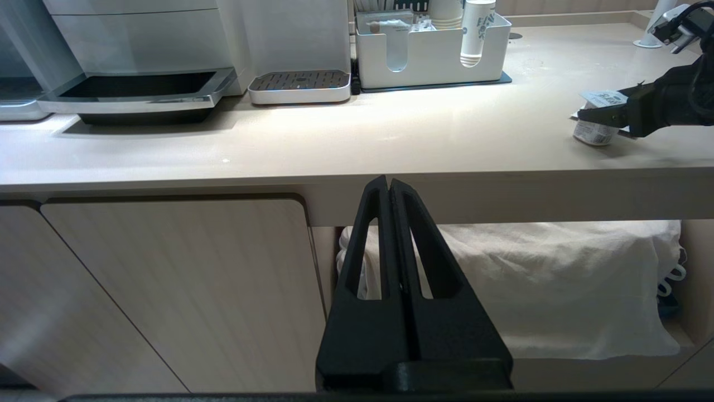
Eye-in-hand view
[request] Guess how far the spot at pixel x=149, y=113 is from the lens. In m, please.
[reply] 0.649 m, roughly.
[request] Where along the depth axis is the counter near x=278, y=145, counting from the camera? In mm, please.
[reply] About 566 mm.
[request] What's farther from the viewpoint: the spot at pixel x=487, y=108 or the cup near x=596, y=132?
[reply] The spot at pixel x=487, y=108 is deeper.
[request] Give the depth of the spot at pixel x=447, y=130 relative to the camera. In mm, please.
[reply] The camera is 578 mm from the spot at pixel x=447, y=130.
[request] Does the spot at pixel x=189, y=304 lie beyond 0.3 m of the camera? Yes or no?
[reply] Yes
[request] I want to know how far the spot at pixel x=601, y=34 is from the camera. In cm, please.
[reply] Approximately 91.1 cm.
